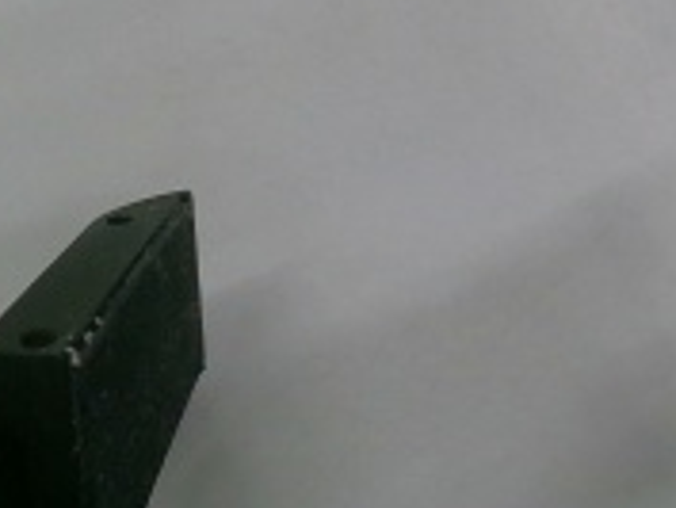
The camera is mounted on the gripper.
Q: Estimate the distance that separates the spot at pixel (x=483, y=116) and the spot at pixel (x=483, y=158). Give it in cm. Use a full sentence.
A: The straight-line distance between the spot at pixel (x=483, y=116) and the spot at pixel (x=483, y=158) is 0.7 cm.
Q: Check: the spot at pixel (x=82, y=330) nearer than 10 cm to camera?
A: yes
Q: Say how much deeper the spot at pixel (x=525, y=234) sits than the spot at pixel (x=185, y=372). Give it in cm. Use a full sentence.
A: The depth offset of the spot at pixel (x=525, y=234) relative to the spot at pixel (x=185, y=372) is 3.1 cm.
